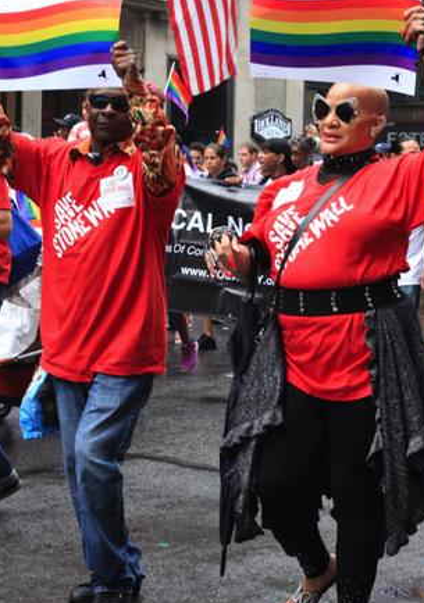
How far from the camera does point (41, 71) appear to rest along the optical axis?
5.56 meters

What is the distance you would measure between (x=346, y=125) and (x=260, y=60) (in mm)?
918

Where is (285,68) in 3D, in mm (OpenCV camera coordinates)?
(274, -868, 5388)

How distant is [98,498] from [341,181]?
139 cm

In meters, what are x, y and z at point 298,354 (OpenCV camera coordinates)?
(0.28, 0.17, 4.65)

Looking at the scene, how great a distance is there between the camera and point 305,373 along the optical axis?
4631mm

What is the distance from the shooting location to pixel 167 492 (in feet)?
24.2

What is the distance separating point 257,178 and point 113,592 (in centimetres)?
1307

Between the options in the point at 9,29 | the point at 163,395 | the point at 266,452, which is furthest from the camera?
the point at 163,395

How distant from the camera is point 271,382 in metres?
4.66

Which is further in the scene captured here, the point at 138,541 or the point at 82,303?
the point at 138,541

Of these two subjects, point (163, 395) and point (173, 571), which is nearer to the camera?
point (173, 571)

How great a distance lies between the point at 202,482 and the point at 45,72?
283 centimetres

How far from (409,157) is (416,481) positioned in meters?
1.02

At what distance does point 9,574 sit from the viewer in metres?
5.70

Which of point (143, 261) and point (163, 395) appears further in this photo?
point (163, 395)

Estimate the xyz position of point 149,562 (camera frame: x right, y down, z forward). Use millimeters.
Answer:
(-261, 1088, 5964)

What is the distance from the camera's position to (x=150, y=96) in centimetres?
477

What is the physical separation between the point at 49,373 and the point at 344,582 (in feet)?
4.37

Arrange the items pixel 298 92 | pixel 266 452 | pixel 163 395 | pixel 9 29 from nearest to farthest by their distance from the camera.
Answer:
1. pixel 266 452
2. pixel 9 29
3. pixel 163 395
4. pixel 298 92

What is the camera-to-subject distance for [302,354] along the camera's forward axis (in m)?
4.63

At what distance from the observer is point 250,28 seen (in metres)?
5.40

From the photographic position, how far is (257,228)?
15.9 feet
